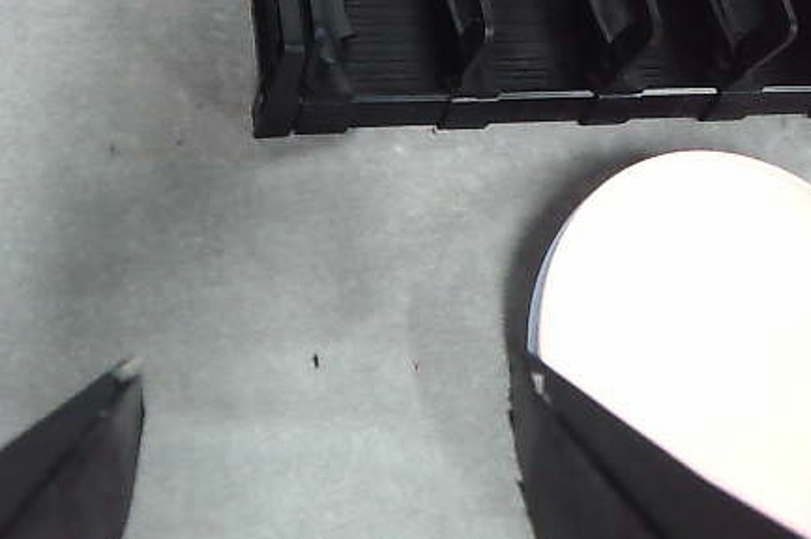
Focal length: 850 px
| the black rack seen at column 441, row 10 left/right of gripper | Right |
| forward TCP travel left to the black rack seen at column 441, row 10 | 30.1 cm |
